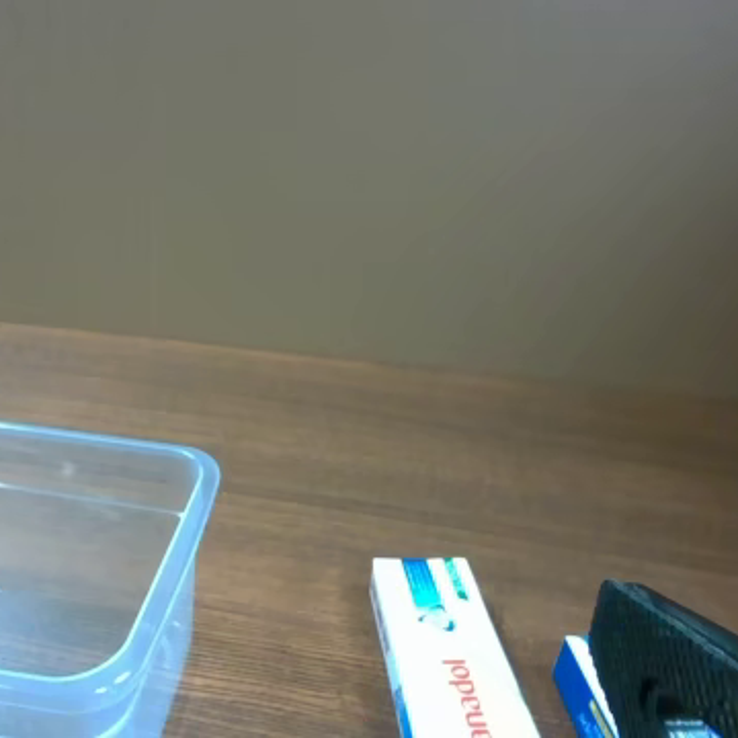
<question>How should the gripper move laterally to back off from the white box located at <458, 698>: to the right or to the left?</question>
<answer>Left.</answer>
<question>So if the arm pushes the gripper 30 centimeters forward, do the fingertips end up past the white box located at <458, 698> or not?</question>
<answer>Yes.</answer>
